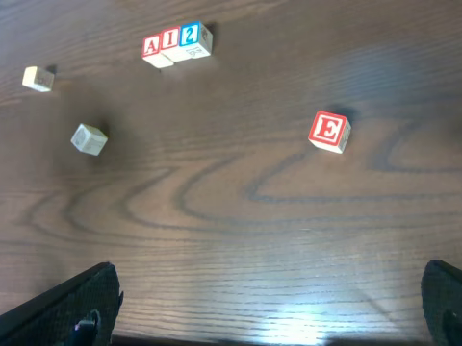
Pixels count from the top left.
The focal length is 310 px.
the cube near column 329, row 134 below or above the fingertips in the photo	above
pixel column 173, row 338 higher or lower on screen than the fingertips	lower
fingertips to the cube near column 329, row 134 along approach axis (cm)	21
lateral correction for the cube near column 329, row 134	right
